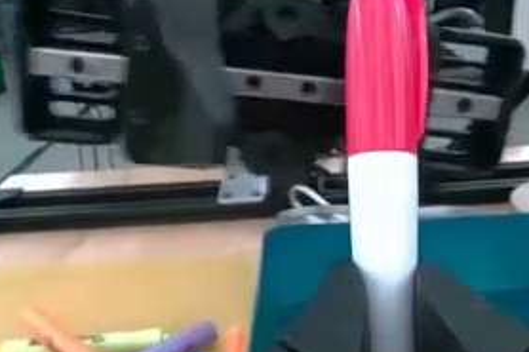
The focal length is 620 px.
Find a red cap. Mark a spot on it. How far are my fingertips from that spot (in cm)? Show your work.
Where the fingertips would meet: pixel (380, 285), depth: about 11.0 cm
Red cap: pixel (385, 29), depth: about 10.0 cm
Ahead = object depth - fingertip depth = 10.0 - 11.0 = -1.0 cm
Right of the fingertips: about 0.0 cm
Down from the fingertips: about -4.3 cm
Straight-line distance = sqrt(ahead^2 + right^2 + down^2) = sqrt((-1.0)^2 + 0.0^2 + (-4.3)^2) = 4.4 cm
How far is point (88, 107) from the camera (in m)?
0.22
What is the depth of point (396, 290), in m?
0.10
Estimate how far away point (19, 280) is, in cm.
46.6
